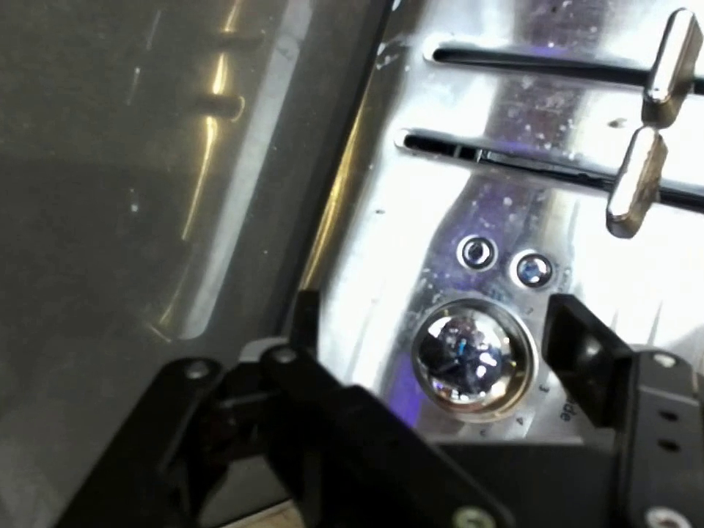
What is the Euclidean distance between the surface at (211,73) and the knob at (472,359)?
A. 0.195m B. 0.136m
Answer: B.
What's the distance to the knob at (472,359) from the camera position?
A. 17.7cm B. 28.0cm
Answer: A.
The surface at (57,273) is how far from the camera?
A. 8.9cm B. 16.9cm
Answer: B.
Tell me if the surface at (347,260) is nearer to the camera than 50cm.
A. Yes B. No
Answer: A.
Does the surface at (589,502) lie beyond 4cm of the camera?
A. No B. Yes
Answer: B.
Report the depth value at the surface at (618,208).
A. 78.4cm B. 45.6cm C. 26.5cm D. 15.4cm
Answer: D.
